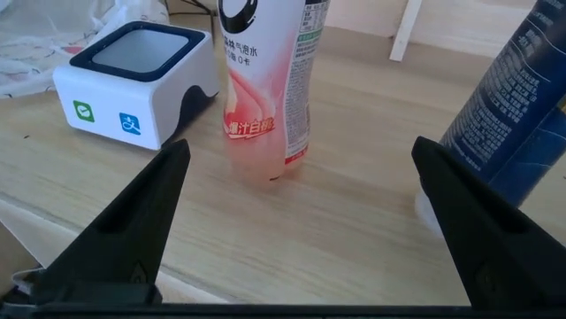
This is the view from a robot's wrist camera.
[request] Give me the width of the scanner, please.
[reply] 14.0cm
